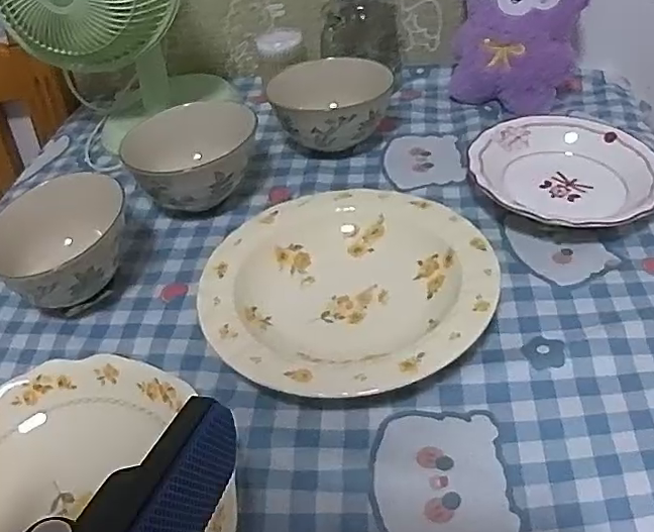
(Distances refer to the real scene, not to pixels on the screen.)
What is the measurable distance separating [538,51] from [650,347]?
1.152 ft

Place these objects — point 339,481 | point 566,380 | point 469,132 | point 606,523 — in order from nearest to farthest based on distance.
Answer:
1. point 606,523
2. point 339,481
3. point 566,380
4. point 469,132

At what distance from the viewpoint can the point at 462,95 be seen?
0.654m

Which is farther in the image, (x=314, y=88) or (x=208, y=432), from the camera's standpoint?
(x=314, y=88)

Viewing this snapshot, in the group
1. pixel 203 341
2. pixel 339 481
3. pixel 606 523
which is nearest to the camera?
pixel 606 523

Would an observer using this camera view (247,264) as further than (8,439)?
Yes

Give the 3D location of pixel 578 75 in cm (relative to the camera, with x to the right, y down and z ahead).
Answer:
(30.2, -23.5, 69.0)

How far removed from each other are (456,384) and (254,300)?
151mm

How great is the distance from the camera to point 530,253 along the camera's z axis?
0.461m

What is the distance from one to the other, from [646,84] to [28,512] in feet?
2.645

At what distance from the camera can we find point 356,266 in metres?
0.467

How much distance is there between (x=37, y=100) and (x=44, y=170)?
0.190 m

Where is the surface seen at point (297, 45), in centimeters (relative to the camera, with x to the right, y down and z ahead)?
(-4.0, -24.5, 67.0)

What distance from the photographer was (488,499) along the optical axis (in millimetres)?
316

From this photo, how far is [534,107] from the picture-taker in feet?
2.022

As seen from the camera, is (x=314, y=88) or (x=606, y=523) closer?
(x=606, y=523)

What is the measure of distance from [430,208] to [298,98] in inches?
8.55

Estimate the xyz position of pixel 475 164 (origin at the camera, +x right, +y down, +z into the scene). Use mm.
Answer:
(124, -86, 507)

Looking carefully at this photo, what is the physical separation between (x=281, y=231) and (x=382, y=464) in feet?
0.664

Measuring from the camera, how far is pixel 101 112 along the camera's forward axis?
75.1cm

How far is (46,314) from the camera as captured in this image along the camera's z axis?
1.559ft

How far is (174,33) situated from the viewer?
0.742 meters

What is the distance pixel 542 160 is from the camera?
546 millimetres
